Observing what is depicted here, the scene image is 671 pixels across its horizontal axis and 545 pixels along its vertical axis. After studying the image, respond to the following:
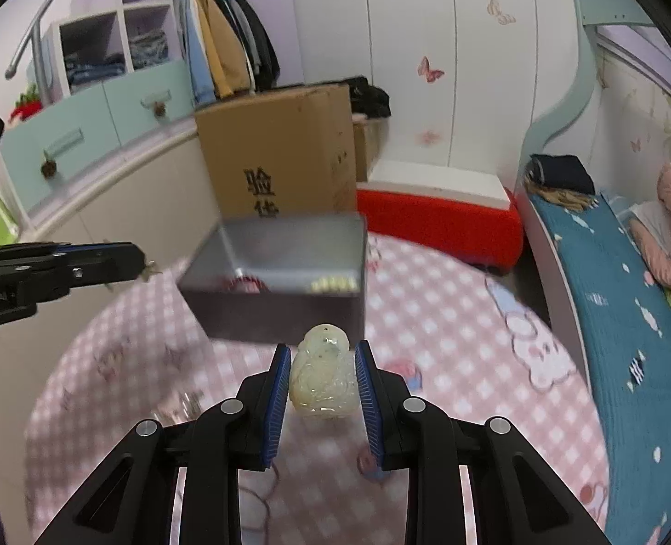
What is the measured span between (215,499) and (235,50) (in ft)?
4.213

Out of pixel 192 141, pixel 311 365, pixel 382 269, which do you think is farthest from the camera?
pixel 192 141

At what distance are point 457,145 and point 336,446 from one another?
1.459 m

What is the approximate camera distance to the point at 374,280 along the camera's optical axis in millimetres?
282

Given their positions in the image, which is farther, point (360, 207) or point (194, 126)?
point (360, 207)

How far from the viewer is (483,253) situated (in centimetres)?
119.5

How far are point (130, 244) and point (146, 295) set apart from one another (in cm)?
21.7

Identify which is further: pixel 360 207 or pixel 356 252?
pixel 360 207

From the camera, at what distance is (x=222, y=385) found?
0.669 feet

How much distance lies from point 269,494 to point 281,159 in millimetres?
829

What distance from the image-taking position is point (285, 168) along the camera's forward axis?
2.689ft

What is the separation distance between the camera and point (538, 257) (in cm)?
91.3

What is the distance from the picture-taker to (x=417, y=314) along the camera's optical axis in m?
0.244

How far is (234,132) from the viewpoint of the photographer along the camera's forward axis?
30.49 inches

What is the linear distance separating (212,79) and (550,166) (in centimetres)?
142.2

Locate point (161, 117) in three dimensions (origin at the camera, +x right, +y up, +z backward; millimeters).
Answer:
(-598, 556, -748)

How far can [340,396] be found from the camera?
11.0 cm

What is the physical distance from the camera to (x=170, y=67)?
0.694m

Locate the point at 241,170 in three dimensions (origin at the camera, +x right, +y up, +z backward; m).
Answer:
(-0.308, 0.343, -0.870)

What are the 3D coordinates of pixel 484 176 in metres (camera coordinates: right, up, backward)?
(0.753, 0.489, -1.240)

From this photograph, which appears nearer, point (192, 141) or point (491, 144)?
point (192, 141)

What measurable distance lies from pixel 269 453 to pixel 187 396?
0.561 feet

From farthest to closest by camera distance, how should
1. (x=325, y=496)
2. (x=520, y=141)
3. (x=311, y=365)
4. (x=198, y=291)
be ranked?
(x=520, y=141)
(x=198, y=291)
(x=325, y=496)
(x=311, y=365)
